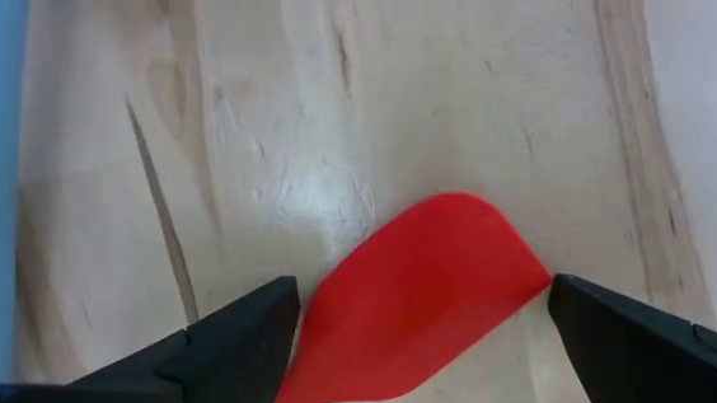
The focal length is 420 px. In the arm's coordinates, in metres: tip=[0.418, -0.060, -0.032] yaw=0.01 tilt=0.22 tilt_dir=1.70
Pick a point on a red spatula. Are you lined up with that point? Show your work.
Red spatula: at (417, 299)
Where the gripper would land: (435, 296)
Offset right in the picture ≈ -0.005 m
Offset up in the picture ≈ 0.006 m
Picture right, in the arm's axes = (cos(yaw), sin(yaw)) = (cos(0.01), sin(0.01)) = (1.000, 0.010)
Picture up, in the arm's axes = (-sin(yaw), cos(yaw)) = (-0.010, 1.000)
Move = offset right × picture right + offset up × picture up = -0.005 × (1.000, 0.010) + 0.006 × (-0.010, 1.000) = (-0.005, 0.006) m
Goal = tip + move = (0.418, -0.060) + (-0.005, 0.006) = (0.413, -0.054) m
Distance to move = √((-0.005)² + 0.006²) = 0.008 m
Lined up (within 0.02 m)? 0.008 < 0.02, so yes
